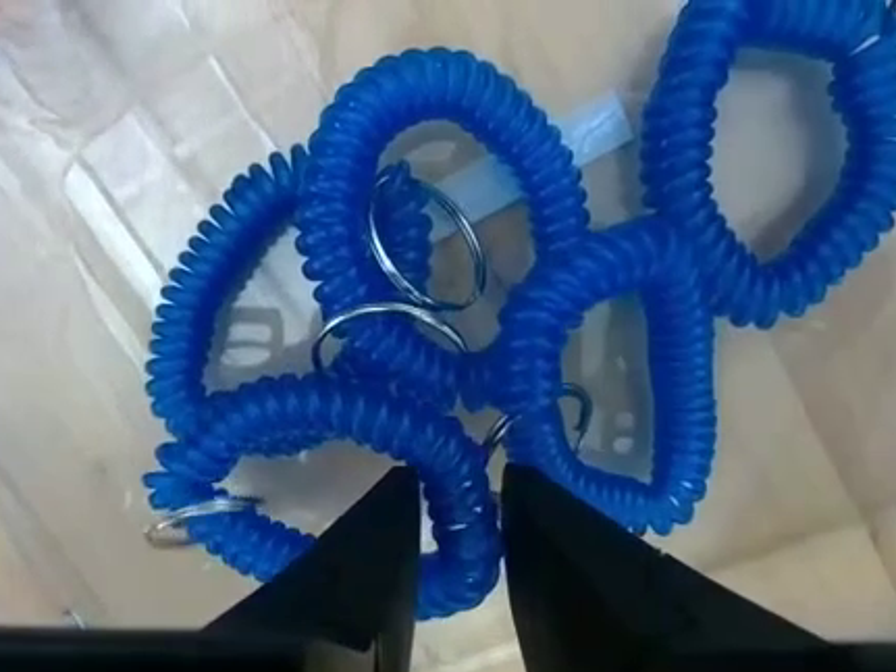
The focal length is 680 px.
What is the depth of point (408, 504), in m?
0.09
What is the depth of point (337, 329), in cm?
10.8
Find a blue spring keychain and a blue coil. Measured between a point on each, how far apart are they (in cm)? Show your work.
Blue spring keychain: at (674, 259), depth ≈ 10.5 cm
Blue coil: at (845, 32), depth ≈ 10.1 cm
Offset across the image ≈ 4.2 cm
Depth offset = 10.5 - 10.1 = 0.4 cm
Total distance = sqrt(offset across the image^2 + depth offset^2) = sqrt(4.2^2 + 0.4^2) = 4.2 cm
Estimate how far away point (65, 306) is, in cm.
13.0
